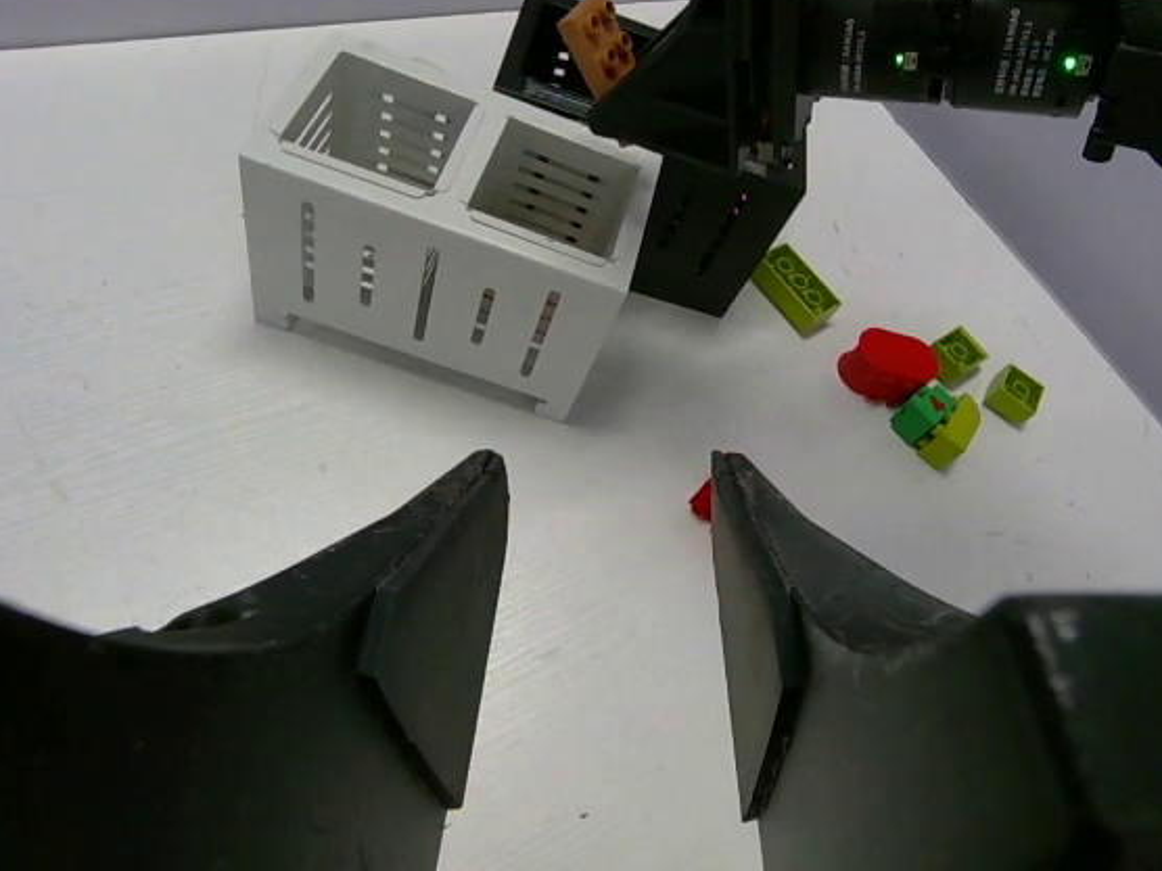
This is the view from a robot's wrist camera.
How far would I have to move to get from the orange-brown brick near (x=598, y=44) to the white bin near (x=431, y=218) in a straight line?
about 11.0cm
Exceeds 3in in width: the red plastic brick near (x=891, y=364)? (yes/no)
no
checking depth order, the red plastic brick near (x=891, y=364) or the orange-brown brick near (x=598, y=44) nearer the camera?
the orange-brown brick
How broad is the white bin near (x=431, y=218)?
about 18.6cm
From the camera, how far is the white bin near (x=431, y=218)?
about 38.2cm
